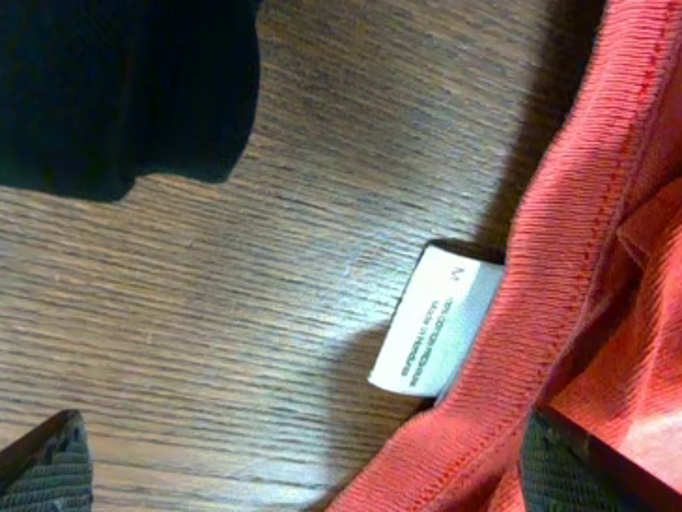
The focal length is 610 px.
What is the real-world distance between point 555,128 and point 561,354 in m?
0.04

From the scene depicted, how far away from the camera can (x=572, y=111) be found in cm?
10.5

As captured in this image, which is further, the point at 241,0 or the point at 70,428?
the point at 70,428

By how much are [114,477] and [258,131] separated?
0.268 ft

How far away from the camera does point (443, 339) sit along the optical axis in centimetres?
12.6

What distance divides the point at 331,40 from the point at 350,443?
86 millimetres

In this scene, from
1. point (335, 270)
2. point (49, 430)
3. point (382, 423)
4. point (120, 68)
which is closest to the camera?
point (120, 68)

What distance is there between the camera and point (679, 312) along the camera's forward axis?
3.97 inches

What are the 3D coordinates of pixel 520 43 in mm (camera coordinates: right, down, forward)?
(29, -35, 99)

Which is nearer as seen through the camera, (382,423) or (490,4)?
(490,4)

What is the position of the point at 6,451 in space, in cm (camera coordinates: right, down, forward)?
(-4.3, 2.5, 7.6)

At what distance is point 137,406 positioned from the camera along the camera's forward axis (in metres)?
0.12

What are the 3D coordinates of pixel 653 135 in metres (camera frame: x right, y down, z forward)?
(0.050, -0.019, 0.099)

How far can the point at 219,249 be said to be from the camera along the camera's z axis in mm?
107

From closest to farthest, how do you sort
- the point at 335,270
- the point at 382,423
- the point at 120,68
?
the point at 120,68 → the point at 335,270 → the point at 382,423

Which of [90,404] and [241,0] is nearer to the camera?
[241,0]

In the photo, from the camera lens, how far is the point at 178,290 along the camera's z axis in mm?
109

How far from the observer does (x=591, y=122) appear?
0.330ft

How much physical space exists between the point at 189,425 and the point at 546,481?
70 millimetres

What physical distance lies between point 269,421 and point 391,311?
0.116 feet

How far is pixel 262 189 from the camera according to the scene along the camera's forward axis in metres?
0.10

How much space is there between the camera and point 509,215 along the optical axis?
11.5 cm
